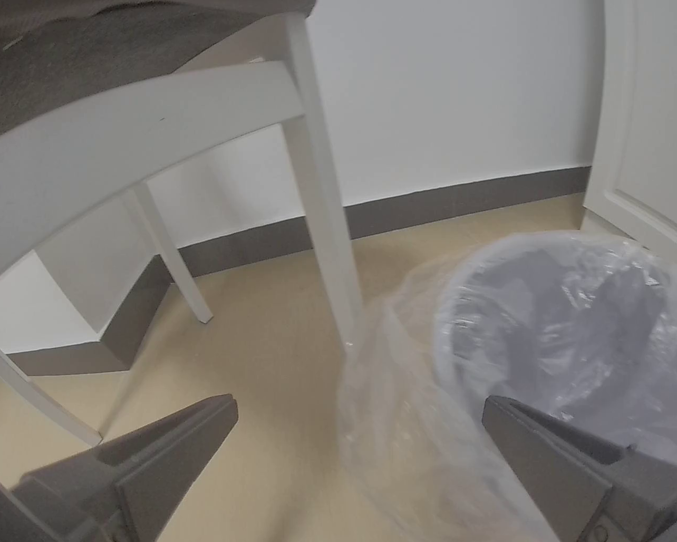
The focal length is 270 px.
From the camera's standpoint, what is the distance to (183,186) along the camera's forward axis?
1.857 feet

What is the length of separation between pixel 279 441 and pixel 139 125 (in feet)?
1.25

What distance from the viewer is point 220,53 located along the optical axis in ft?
0.53

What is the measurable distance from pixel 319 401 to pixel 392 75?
0.62 metres

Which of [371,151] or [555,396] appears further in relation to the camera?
[371,151]

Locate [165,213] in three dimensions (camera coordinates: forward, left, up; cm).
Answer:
(59.7, 42.2, 13.7)

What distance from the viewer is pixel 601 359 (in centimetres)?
16.9

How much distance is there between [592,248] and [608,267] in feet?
0.07

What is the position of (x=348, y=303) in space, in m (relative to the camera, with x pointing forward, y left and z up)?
(0.273, -0.009, -0.033)

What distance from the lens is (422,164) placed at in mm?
604

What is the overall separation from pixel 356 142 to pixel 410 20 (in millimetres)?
286

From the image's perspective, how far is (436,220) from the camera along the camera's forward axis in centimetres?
68.9

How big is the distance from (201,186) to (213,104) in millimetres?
541

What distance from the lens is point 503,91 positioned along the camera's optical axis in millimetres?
506

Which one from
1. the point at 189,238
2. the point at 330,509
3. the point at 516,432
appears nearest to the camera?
the point at 516,432

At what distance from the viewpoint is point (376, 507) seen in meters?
0.25

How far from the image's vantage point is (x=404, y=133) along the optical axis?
1.825 ft

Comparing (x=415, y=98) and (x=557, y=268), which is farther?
(x=415, y=98)

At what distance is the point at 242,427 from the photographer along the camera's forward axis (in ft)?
1.17

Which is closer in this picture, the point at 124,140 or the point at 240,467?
the point at 124,140

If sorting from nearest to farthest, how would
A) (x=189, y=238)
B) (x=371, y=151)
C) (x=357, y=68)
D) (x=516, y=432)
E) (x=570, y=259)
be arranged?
(x=516, y=432) → (x=570, y=259) → (x=357, y=68) → (x=371, y=151) → (x=189, y=238)

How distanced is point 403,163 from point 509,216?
1.101ft

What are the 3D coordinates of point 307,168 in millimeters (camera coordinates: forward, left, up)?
(194, 24, 75)
